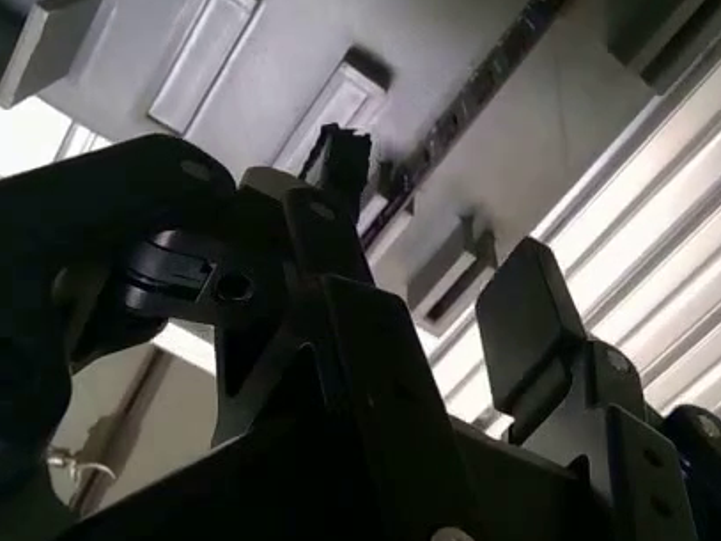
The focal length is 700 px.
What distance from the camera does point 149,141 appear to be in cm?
10.5

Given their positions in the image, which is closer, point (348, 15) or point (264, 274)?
point (264, 274)

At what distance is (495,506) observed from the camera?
0.081 metres

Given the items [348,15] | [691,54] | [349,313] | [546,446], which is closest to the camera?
[349,313]

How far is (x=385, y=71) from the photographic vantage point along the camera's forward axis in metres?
0.224

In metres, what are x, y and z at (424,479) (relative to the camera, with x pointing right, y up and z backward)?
(0.006, -0.021, -0.071)

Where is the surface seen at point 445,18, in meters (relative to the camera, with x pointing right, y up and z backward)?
(0.026, 0.078, -0.213)

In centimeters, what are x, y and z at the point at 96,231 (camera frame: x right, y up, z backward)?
(-3.2, 0.5, -8.7)

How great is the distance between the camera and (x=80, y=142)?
0.252 meters

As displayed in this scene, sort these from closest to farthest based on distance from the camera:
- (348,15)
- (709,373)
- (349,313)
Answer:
1. (349,313)
2. (348,15)
3. (709,373)

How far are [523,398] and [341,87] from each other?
0.129 metres

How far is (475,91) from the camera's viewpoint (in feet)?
0.711

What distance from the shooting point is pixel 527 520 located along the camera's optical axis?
0.266ft

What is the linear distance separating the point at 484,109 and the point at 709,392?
0.563 ft

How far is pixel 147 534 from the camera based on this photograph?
0.063 meters

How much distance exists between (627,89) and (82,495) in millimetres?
397

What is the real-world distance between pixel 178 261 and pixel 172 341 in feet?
0.689

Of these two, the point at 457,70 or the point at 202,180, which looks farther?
the point at 457,70

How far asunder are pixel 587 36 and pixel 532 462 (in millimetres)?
164

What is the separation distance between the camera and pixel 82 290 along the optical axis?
87 millimetres

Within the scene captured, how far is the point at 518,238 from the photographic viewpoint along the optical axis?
0.251 meters

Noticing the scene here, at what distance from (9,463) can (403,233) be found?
0.196m

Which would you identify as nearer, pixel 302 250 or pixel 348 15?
pixel 302 250
